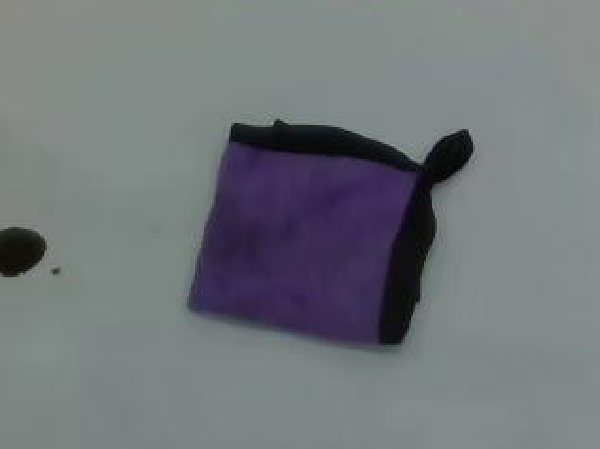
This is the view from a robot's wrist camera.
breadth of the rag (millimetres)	116
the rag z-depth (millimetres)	582
